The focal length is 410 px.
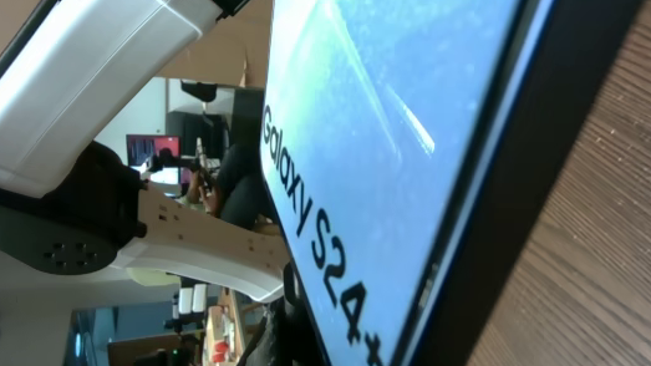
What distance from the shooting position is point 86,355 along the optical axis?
3502 millimetres

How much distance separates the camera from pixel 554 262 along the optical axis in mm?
319

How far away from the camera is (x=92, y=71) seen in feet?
0.693

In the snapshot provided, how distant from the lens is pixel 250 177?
175.5 centimetres

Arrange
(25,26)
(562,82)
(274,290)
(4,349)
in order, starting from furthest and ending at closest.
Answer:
1. (4,349)
2. (274,290)
3. (25,26)
4. (562,82)

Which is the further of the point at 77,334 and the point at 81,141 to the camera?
the point at 77,334

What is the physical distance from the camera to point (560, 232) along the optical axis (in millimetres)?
314

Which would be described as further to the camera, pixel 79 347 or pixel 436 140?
pixel 79 347

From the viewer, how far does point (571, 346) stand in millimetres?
304

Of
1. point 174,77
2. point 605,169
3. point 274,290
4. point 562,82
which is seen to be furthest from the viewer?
point 174,77

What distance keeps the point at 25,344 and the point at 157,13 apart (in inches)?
172.70

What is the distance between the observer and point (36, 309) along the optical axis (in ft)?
11.550

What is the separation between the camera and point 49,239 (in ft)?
0.885

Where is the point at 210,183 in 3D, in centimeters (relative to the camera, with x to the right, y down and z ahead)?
(-57.0, 0.3, 199.4)

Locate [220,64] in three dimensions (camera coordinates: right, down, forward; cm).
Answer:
(-22.4, -25.4, 85.6)

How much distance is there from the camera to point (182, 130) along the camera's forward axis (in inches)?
131.23

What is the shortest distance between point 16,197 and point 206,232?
0.152 meters

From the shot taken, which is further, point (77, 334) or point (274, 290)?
point (77, 334)

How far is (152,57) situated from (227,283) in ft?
0.798

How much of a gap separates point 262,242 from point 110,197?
0.165 metres

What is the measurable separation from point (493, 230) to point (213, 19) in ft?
0.662

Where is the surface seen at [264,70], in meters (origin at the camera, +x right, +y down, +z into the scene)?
(-0.137, -0.253, 0.905)

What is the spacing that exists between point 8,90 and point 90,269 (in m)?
0.146
